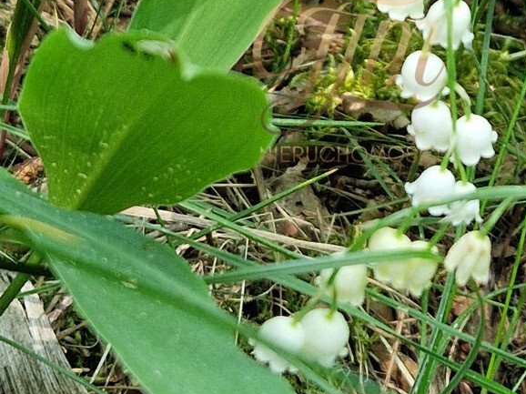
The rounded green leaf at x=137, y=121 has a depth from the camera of 20.1 cm.
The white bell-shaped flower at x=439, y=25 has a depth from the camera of 22.9 cm.
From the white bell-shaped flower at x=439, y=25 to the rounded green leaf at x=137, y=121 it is 5.3 cm.
